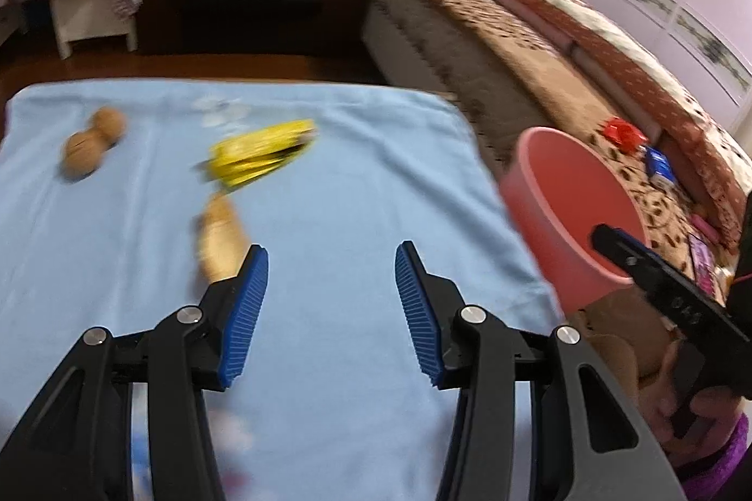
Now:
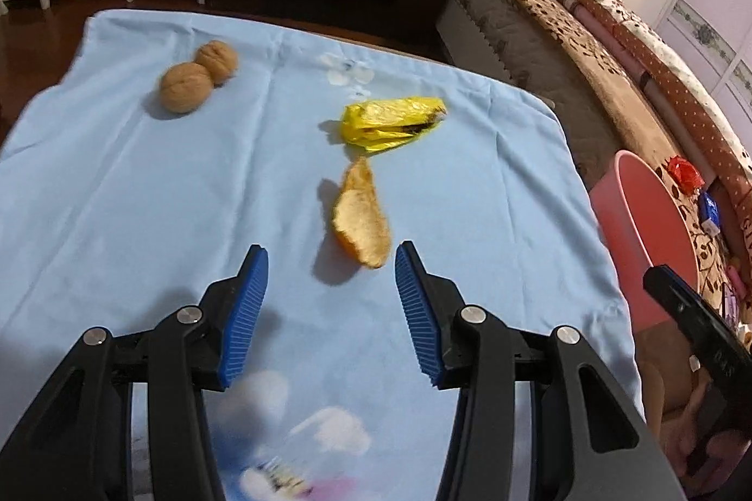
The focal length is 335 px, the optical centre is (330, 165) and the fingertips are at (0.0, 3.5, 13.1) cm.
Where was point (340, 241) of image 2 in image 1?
[207, 269]
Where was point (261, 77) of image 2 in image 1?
[146, 131]
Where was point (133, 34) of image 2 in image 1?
[45, 109]
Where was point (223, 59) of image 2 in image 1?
[114, 121]
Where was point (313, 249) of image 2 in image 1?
[185, 278]
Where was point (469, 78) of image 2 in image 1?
[349, 91]
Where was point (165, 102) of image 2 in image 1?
[69, 168]
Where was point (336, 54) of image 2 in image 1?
[214, 96]
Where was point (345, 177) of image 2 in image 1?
[207, 212]
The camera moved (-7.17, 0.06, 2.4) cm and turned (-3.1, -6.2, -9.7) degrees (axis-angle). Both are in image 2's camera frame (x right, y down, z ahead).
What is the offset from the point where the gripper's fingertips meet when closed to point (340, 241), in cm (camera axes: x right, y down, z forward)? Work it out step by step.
In image 1: (207, 269)
Lens distortion: too large to triangulate
Estimated depth: about 18.8 cm
Right of the camera = (x - centre x) * depth / focal length = (340 - 330) * 18.8 / 335 = 0.6 cm
Down from the camera = (y - centre y) * depth / focal length = (241 - 165) * 18.8 / 335 = 4.3 cm
Offset = (right, down, depth) - fingertips = (0.6, 4.3, 18.8) - (0.0, 3.5, 13.1) = (0.6, 0.8, 5.7) cm
Between the fingers? no
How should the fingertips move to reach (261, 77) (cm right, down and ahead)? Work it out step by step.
In image 1: (146, 131)
Lens distortion: too large to triangulate
Estimated depth: about 26.1 cm
Right of the camera: about -5.6 cm
Down from the camera: about -7.2 cm
Offset = (right, down, depth) - fingertips = (-5.6, -7.2, 26.1) - (0.0, 3.5, 13.1) = (-5.6, -10.7, 13.0) cm
Between the fingers? no
